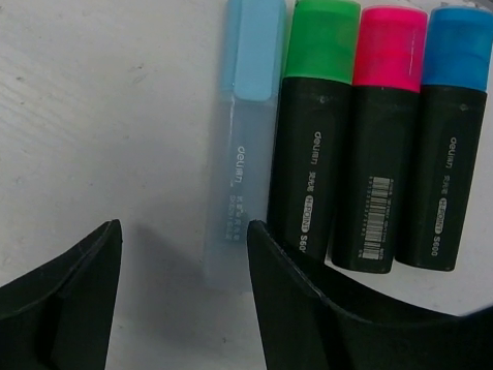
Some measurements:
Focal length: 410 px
Is the cyan pen at (244,128) leftward or rightward of the gripper? right
The cyan cap at (255,12) sideways from the fingers: how far? [cm] Round it. 3 cm right
From the fingertips, how far forward (along the gripper axis) is the cyan pen at (244,128)? [cm] Round it. 3 cm
